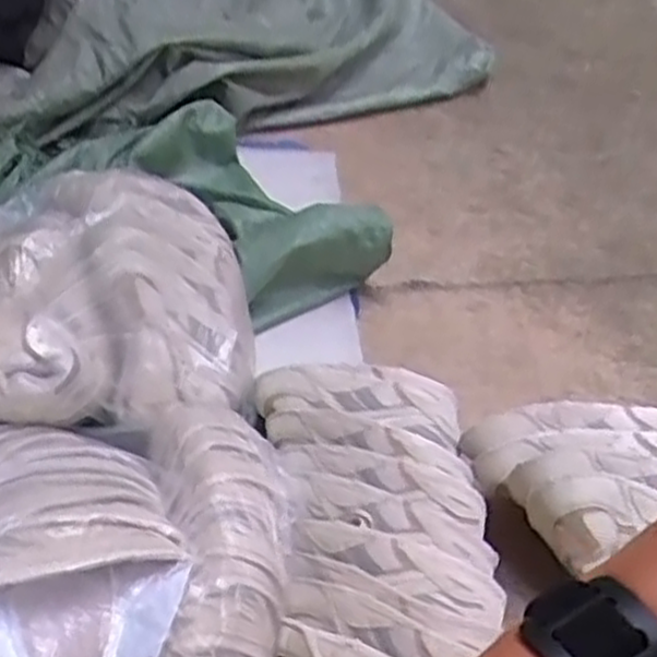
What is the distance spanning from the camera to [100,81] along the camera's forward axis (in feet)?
4.474

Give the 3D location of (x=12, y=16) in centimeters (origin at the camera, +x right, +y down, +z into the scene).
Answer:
(-55.9, -55.0, 150.7)

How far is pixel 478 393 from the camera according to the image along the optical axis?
3.621ft

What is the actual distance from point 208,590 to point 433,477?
9.67 inches

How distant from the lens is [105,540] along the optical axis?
67.0cm

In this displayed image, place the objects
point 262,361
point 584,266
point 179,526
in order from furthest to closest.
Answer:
1. point 584,266
2. point 262,361
3. point 179,526

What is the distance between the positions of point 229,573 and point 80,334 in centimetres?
31.1

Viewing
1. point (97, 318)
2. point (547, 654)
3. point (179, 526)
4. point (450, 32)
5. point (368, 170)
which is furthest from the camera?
point (450, 32)

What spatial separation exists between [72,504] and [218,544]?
12.6 cm

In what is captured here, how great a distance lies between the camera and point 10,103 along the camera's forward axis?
1.379 meters

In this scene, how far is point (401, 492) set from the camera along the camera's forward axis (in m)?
0.792

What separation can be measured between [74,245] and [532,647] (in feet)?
2.574

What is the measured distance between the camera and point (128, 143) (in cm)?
131.6

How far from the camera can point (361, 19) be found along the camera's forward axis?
1992 mm

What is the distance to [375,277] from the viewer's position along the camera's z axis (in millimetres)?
1237

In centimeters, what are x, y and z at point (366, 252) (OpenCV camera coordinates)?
(4.9, -10.0, 115.1)

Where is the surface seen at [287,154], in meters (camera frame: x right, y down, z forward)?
(-0.072, -0.300, 1.496)

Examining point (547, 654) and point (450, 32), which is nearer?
point (547, 654)

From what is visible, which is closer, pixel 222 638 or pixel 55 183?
pixel 222 638

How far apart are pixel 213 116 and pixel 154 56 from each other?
5.15 inches

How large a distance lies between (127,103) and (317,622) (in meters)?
0.966

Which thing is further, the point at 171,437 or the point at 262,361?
the point at 262,361

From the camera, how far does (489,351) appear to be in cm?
113.0
